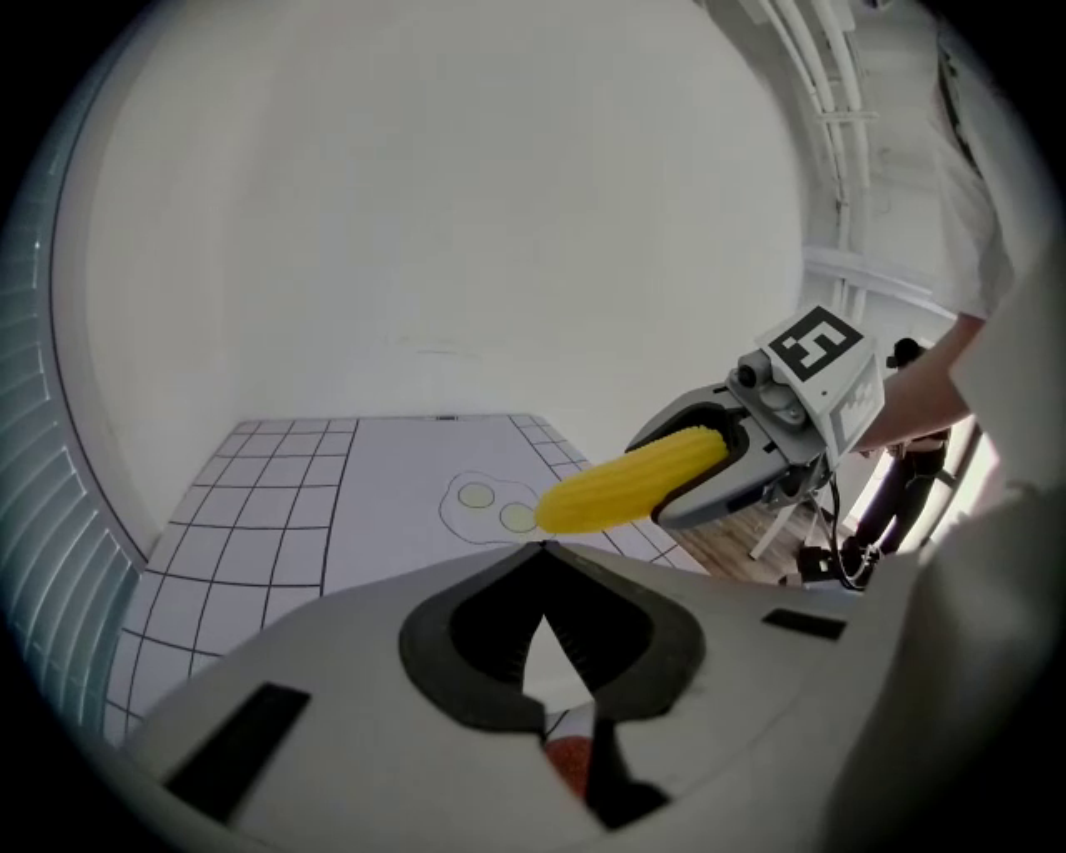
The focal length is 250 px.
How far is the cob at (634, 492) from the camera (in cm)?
17.3
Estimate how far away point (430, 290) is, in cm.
37.5
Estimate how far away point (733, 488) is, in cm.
13.1
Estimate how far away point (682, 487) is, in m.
0.155
